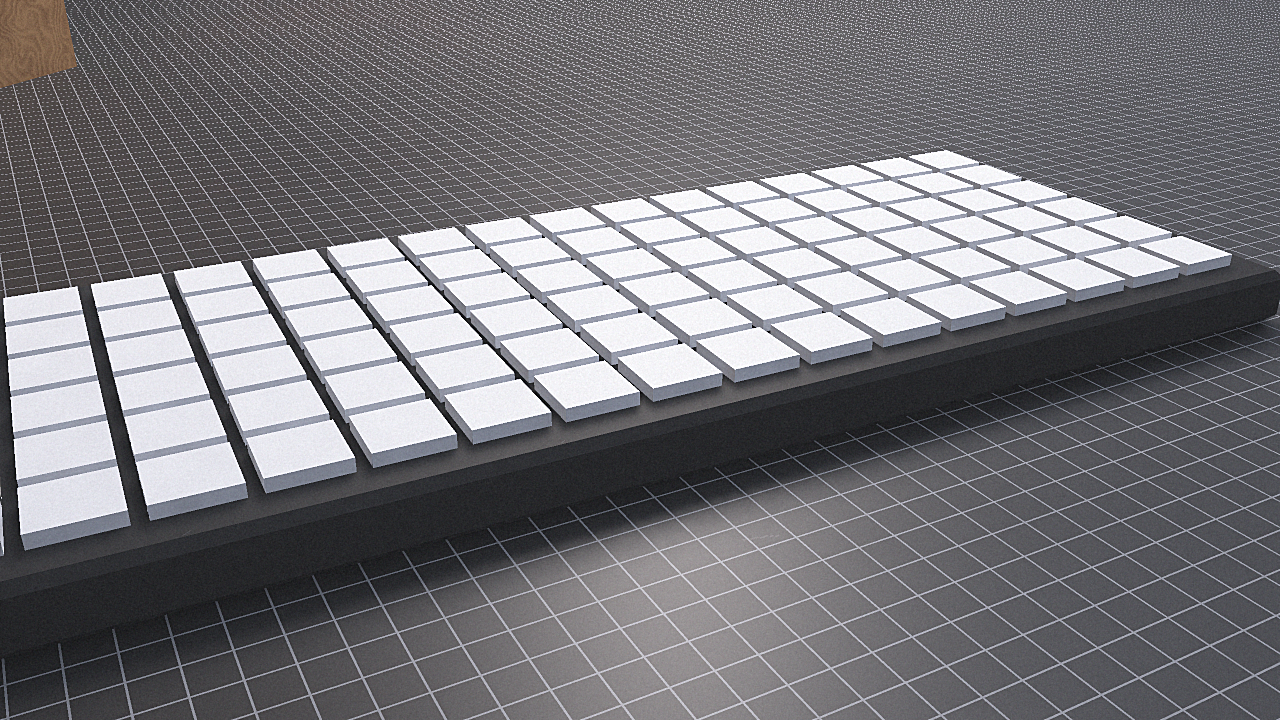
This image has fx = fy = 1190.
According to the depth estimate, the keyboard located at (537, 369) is 24.5 centimeters from the camera.
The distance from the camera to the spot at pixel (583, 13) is 74.3 centimeters.
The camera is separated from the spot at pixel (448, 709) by 17.8 centimeters.
